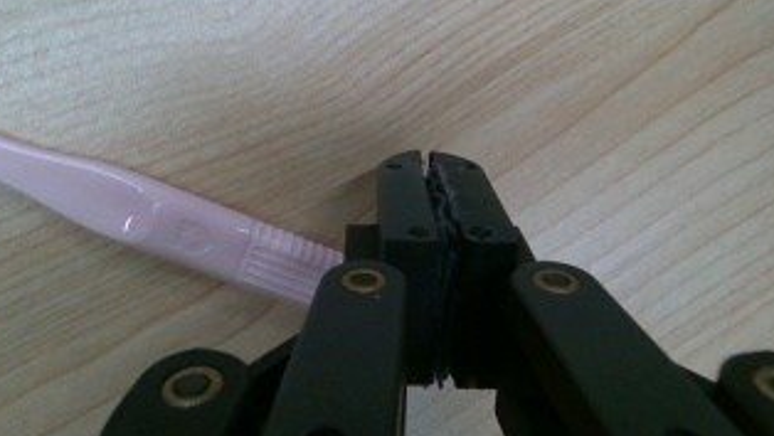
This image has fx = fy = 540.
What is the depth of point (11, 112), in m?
0.090
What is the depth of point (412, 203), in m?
0.083
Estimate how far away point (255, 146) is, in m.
0.102
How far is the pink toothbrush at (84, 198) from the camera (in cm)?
10.1
